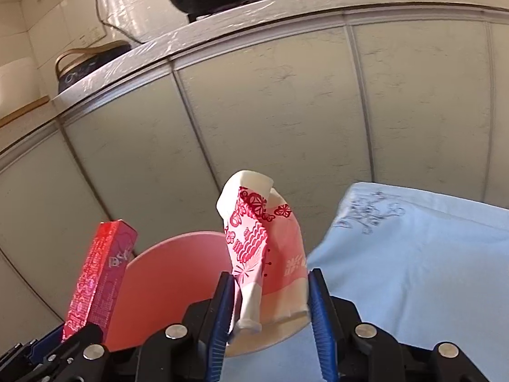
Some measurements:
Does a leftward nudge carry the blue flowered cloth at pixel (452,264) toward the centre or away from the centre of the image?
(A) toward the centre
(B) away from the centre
(A) toward the centre
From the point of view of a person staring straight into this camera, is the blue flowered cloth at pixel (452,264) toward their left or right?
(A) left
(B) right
(A) left
